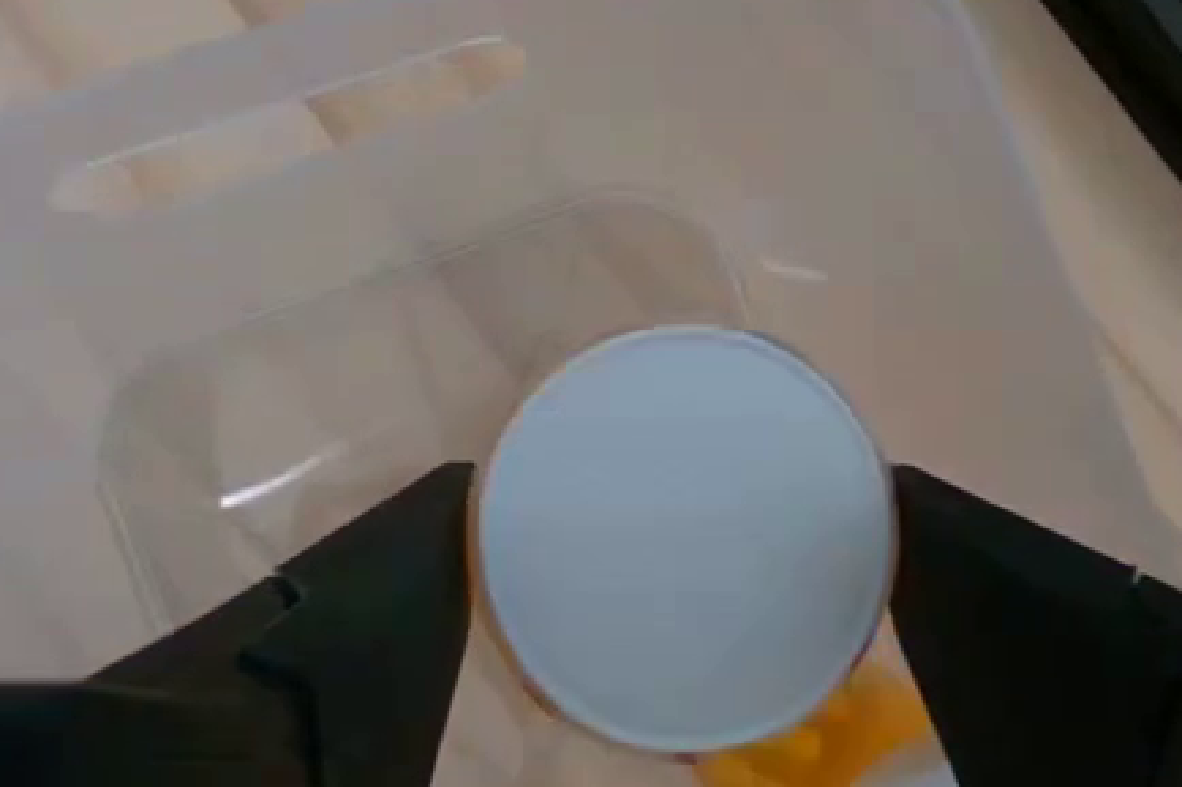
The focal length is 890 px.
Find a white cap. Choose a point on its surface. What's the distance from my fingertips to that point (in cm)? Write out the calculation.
Where the fingertips would meet: pixel (691, 499), depth ≈ 10.9 cm
White cap: pixel (684, 513), depth ≈ 9.2 cm
Forward = object depth - fingertip depth = 9.2 - 10.9 = -1.7 cm
Right of the fingertips ≈ -0.2 cm
Down from the fingertips ≈ -0.1 cm
Total distance = √(forward² + right² + down²) = √((-1.7)² + (-0.2)² + (-0.1)²) = 1.7 cm
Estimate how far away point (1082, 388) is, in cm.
17.6
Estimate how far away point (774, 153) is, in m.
0.175
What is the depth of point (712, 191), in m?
0.173
